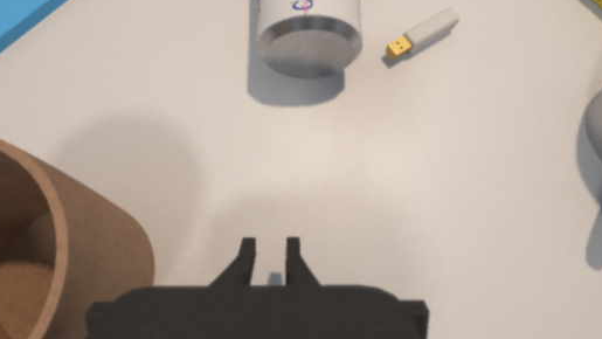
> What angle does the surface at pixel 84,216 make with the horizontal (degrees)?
89°
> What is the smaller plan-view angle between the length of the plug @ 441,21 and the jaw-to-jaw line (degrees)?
33°
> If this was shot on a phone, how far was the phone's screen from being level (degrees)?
16°
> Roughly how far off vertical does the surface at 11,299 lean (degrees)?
90°
